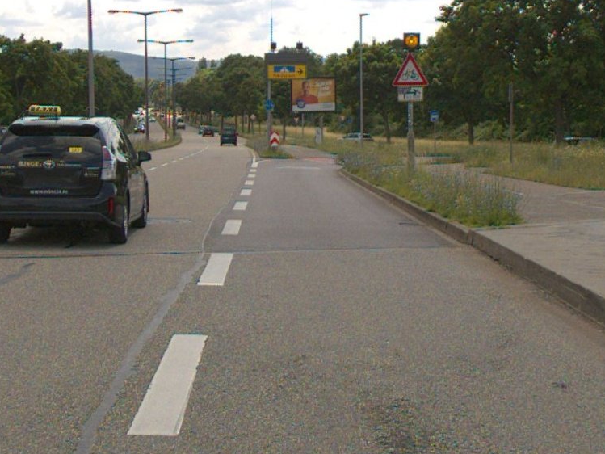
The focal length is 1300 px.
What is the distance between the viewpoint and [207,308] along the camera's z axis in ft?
35.3

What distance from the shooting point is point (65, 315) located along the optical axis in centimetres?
1019

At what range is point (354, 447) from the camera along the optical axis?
20.8 ft

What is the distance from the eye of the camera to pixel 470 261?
15.0 meters

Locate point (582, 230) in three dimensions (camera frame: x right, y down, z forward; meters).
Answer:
(3.48, 0.04, 16.42)

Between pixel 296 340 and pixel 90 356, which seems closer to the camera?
pixel 90 356

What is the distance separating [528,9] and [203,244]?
6053 centimetres

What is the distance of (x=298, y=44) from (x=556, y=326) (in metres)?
67.6

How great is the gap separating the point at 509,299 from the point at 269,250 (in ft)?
14.9

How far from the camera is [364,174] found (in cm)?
3907

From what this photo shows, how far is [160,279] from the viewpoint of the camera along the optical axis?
1261 centimetres

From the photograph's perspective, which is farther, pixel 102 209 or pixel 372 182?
pixel 372 182

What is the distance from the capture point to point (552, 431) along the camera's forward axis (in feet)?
22.1

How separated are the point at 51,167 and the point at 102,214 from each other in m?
0.86

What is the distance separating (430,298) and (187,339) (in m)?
3.14

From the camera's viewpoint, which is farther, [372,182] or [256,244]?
[372,182]

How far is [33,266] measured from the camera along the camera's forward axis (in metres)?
13.5

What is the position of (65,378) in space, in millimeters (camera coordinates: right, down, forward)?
(-1416, 861, 7852)

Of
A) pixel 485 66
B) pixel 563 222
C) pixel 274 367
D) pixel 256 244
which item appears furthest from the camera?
pixel 485 66

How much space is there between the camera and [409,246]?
16.6 m

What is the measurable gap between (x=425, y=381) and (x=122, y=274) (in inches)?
218

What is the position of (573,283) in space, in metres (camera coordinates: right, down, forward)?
(2.44, 0.47, 11.93)

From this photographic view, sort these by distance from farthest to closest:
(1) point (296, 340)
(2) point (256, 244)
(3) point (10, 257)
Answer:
(2) point (256, 244) → (3) point (10, 257) → (1) point (296, 340)
